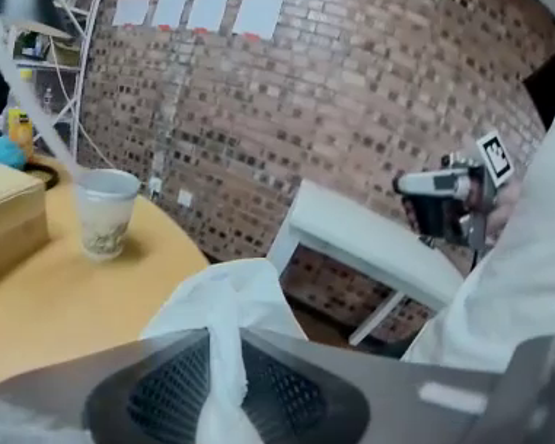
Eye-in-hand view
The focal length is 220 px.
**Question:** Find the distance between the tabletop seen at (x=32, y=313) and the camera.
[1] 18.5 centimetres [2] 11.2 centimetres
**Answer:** [2] 11.2 centimetres

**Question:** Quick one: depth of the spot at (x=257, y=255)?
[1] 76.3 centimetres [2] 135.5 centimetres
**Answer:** [2] 135.5 centimetres

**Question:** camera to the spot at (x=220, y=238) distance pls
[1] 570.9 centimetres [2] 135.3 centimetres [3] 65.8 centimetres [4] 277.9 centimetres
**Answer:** [2] 135.3 centimetres

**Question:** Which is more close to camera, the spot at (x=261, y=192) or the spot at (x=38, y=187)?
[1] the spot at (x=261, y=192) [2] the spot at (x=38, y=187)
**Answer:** [2] the spot at (x=38, y=187)

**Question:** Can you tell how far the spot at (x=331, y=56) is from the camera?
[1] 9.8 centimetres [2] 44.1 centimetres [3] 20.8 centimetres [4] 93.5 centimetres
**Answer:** [4] 93.5 centimetres

